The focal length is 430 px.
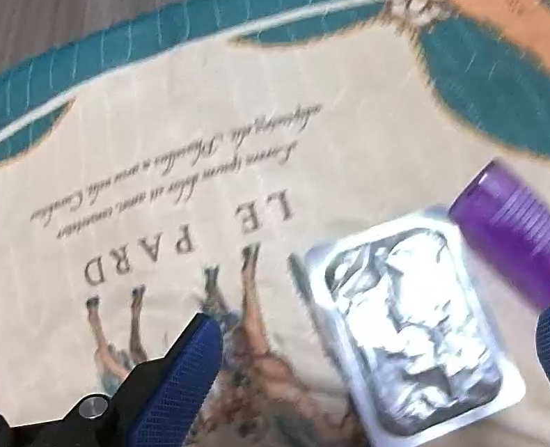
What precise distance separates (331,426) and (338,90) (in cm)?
16.1

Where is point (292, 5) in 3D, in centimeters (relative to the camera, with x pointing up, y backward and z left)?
(12.6, -22.8, -0.5)

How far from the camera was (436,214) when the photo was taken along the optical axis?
0.186m

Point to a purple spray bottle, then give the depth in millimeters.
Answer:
(539,257), 149 millimeters

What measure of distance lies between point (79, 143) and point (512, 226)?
0.730ft

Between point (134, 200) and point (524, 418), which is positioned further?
point (134, 200)

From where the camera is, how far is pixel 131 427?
0.074 m

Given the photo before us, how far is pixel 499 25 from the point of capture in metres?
0.208

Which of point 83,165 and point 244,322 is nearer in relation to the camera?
point 244,322

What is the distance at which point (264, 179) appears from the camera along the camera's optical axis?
0.666 ft

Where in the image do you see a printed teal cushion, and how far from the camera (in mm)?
(170, 131), 216 mm

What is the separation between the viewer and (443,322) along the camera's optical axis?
170 millimetres

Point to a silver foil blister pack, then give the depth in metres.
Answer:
[411,318], 0.173 metres

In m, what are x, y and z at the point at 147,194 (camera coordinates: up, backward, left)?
(0.014, -0.209, 0.065)

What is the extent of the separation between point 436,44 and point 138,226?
0.185 metres

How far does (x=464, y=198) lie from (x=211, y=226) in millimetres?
114

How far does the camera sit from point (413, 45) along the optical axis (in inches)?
8.35

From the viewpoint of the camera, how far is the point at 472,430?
15.7 centimetres

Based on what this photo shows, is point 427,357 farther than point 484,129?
No

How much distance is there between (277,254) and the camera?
0.193 metres
